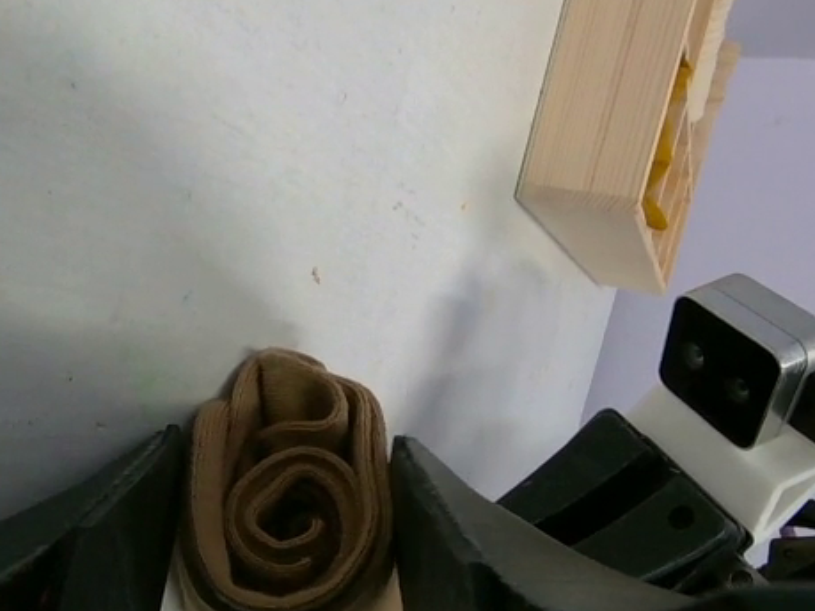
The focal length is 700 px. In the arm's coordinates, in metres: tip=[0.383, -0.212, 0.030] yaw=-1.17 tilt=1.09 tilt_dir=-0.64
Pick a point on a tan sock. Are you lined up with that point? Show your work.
Tan sock: pixel (284, 560)
Going straight down, the gripper lands at: (280, 447)
Offset right in the picture: about -0.014 m
Offset up in the picture: about -0.015 m
Picture right, in the arm's axes = (cos(yaw), sin(yaw)) = (cos(-1.17), sin(-1.17)) = (0.390, -0.921)
Picture up, in the arm's axes = (-sin(yaw), cos(yaw)) = (0.921, 0.390)
Move = offset right * picture right + offset up * picture up = -0.014 * (0.390, -0.921) + (-0.015) * (0.921, 0.390) = (-0.019, 0.007) m
Target = tip + move = (0.383, -0.212) + (-0.019, 0.007) = (0.364, -0.205) m
Length of the move = sqrt((-0.019)^2 + 0.007^2) = 0.02025 m
Lined up (within 0.02 m)? 0.02025 >= 0.02, so no
